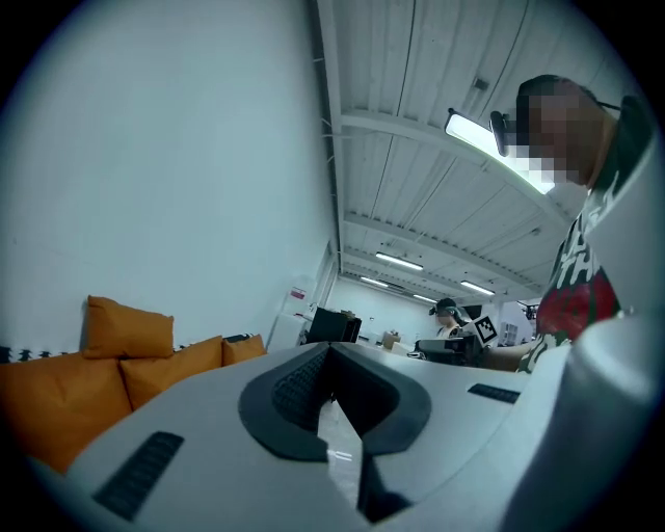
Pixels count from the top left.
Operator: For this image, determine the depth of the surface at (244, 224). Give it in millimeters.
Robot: 824 millimeters
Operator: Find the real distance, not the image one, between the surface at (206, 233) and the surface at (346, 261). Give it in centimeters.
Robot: 393 centimeters
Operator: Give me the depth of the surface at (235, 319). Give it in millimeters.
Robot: 928 millimeters
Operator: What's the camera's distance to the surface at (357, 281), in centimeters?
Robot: 484 centimeters
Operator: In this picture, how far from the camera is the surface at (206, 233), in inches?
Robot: 23 inches
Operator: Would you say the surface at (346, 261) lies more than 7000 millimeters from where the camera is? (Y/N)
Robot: N
